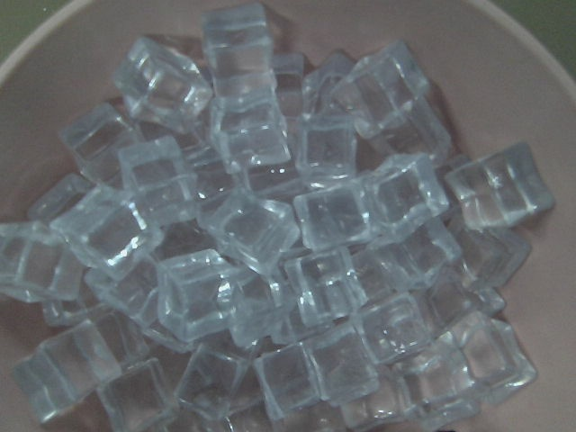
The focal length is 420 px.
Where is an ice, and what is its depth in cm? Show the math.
Position in the image: (499, 188)
Opposite edges: (484, 157), (516, 224)
Size in pixels = √((516 − 484)² + (224 − 157)²) = 74 px
True size ≈ 2.8 cm
Depth = focal length × true size / size in pixels = 420 × 2.8 / 74 = 15.9 cm
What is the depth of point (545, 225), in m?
0.155
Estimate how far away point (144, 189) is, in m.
0.153
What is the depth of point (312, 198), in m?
0.160
